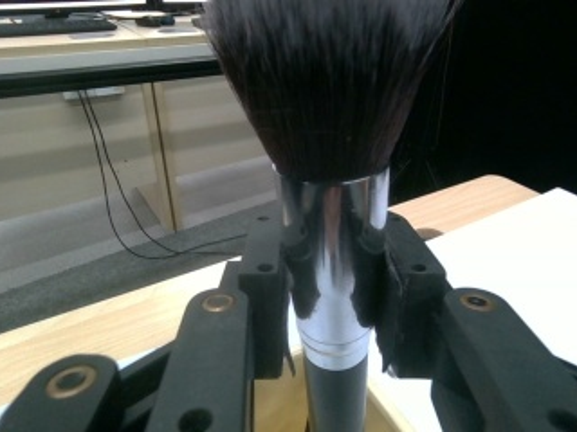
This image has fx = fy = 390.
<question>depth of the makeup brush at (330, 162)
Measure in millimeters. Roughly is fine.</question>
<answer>72 mm from the camera.</answer>
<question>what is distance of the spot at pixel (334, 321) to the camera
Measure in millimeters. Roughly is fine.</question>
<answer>The depth is 92 mm.</answer>
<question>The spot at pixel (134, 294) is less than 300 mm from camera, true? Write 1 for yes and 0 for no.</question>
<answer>0</answer>
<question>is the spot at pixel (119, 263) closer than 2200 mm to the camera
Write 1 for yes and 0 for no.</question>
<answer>1</answer>
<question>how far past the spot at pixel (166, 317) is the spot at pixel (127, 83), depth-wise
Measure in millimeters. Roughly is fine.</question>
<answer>My estimate is 477 mm.</answer>
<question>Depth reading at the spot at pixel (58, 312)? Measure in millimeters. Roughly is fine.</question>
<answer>It's 1244 mm away.</answer>
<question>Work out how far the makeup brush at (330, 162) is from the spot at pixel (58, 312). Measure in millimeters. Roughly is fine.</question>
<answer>That's roughly 1424 mm.</answer>
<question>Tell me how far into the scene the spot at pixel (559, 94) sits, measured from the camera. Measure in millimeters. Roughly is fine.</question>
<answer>Maybe 1010 mm.</answer>
